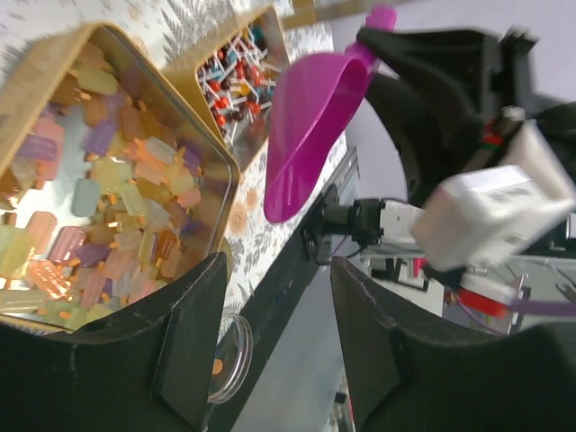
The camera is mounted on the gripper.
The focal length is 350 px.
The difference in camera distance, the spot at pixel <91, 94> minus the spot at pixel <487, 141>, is 8.0 centimetres.
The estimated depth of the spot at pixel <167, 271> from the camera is 32.6 centimetres.
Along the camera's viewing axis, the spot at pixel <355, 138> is 89.8 centimetres out.
